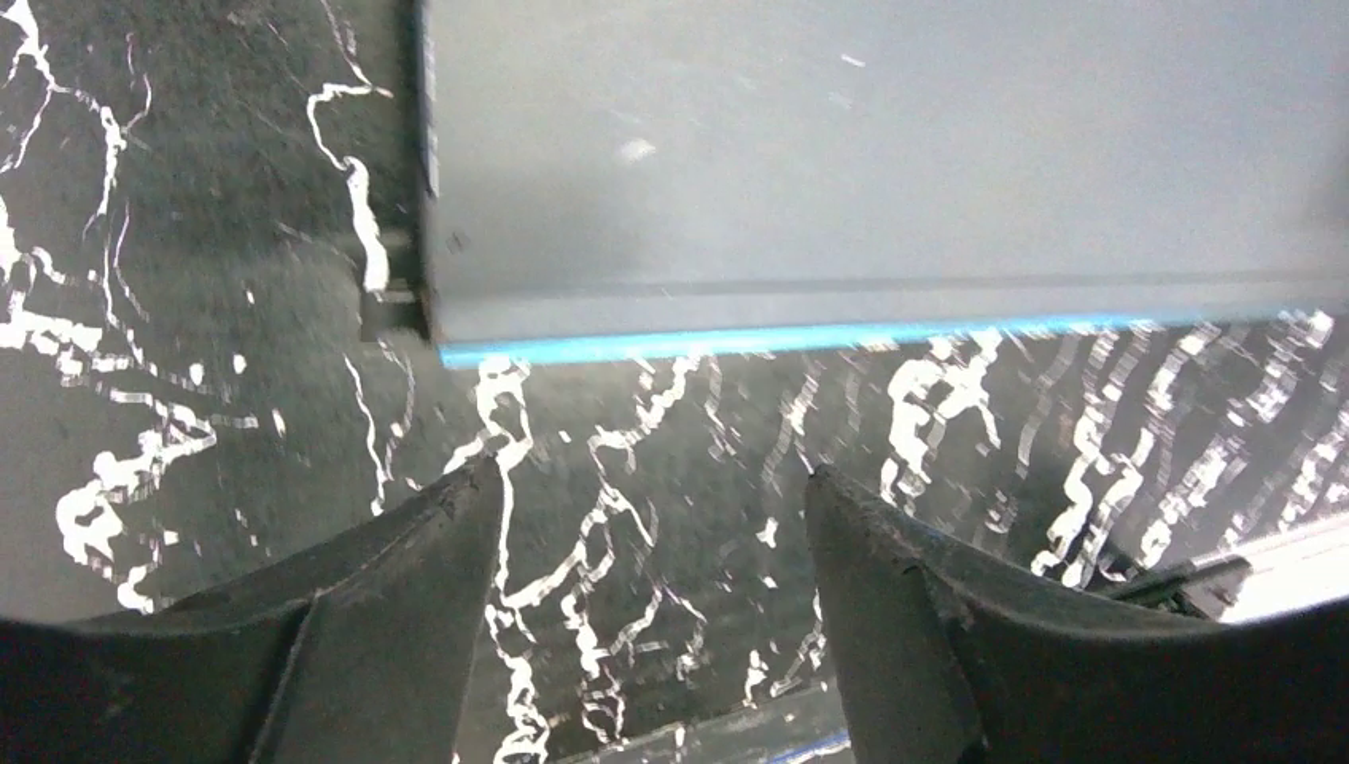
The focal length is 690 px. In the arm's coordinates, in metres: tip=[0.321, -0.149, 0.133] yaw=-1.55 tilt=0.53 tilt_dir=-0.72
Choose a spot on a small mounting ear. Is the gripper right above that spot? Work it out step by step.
Small mounting ear: pixel (390, 293)
Where the gripper would land: (574, 354)
Error right in the image: about -0.047 m
Error up in the image: about 0.011 m
Image right, in the arm's axes = (cos(yaw), sin(yaw)) = (cos(-1.55), sin(-1.55)) = (0.021, -1.000)
Image up, in the arm's axes = (-sin(yaw), cos(yaw)) = (1.000, 0.021)
Move = error right * image right + error up * image up = -0.047 * (0.021, -1.000) + 0.011 * (1.000, 0.021) = (0.010, 0.047) m
New position = tip + move = (0.321, -0.149) + (0.010, 0.047) = (0.331, -0.102) m
Distance to move = sqrt(0.010^2 + 0.047^2) = 0.048 m
Lined up (within 0.02 m)? 0.048 >= 0.02, so no
